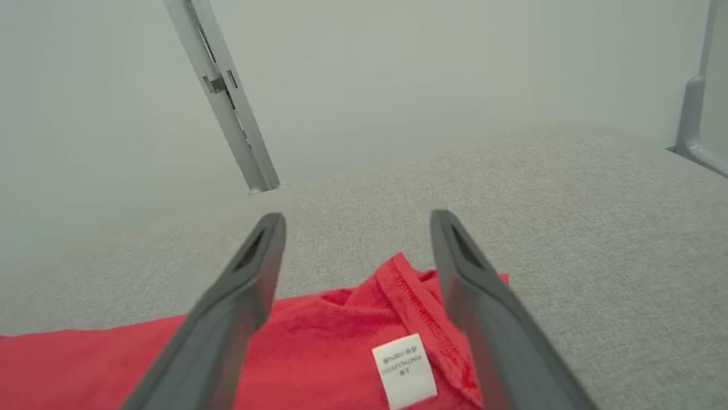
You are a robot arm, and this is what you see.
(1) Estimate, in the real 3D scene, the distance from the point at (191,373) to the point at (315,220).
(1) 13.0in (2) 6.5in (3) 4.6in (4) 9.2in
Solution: 1
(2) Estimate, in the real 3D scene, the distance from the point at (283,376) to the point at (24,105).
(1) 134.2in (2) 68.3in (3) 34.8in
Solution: 3
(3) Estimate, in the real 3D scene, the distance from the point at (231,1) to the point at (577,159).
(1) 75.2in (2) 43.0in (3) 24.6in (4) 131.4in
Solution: 3
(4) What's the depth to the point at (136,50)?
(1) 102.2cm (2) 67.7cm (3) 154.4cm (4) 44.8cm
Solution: 2
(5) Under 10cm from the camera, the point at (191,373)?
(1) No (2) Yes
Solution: 2
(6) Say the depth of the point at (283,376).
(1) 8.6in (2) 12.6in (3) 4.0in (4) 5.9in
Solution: 1
